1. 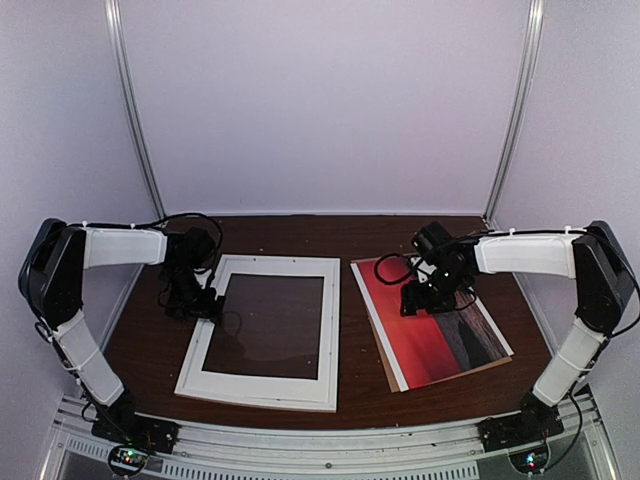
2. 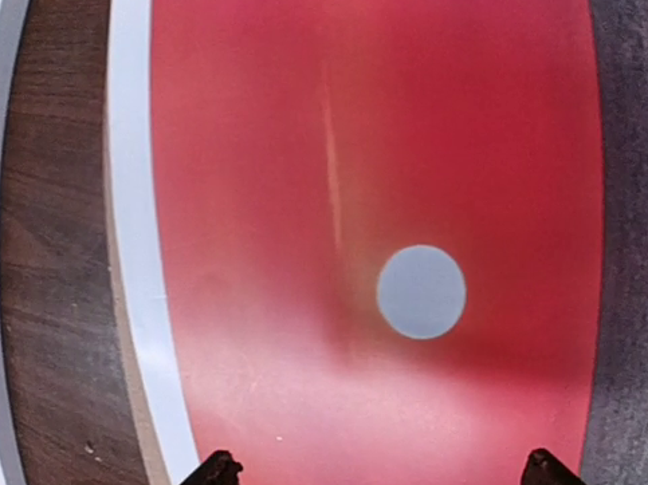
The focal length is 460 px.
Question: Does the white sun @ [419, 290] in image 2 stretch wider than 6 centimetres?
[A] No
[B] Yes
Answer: A

